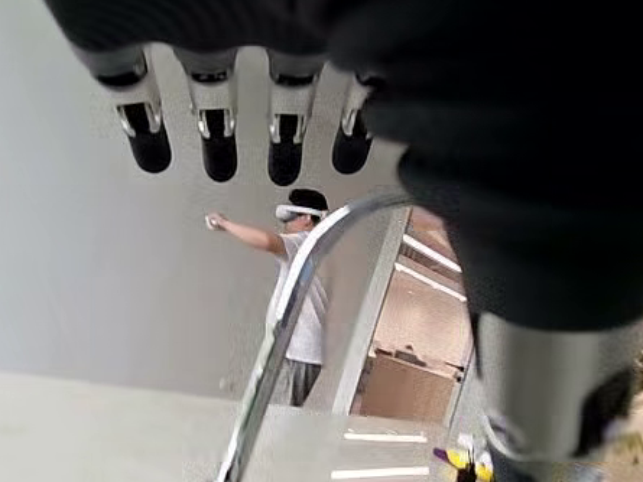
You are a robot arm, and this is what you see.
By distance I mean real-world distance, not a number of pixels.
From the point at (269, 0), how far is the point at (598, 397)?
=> 0.092 meters
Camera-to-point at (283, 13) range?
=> 0.075 meters
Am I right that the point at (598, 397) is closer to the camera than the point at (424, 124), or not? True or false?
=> False
